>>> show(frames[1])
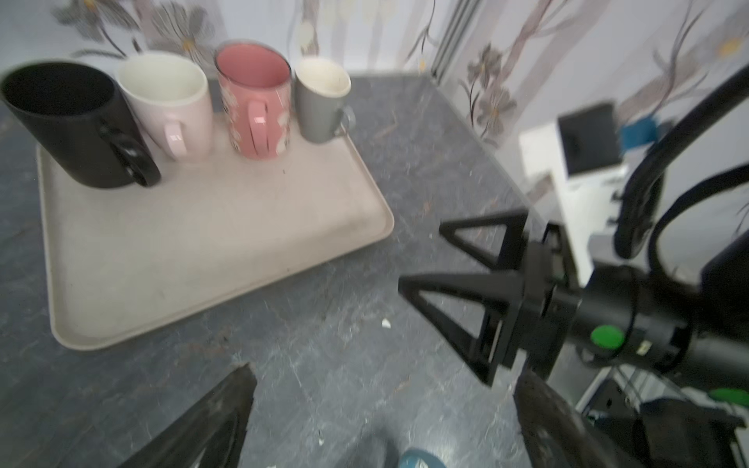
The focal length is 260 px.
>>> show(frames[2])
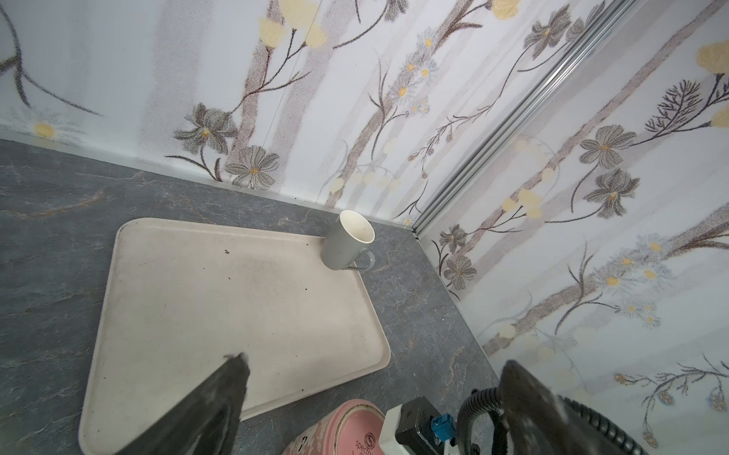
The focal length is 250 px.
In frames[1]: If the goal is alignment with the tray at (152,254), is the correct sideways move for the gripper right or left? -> Left.
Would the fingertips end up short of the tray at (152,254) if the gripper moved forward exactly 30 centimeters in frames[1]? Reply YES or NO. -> NO.
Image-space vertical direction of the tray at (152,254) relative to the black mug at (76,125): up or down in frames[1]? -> Down.
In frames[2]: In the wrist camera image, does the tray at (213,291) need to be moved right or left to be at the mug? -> Right.
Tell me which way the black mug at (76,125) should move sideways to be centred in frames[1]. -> Right.
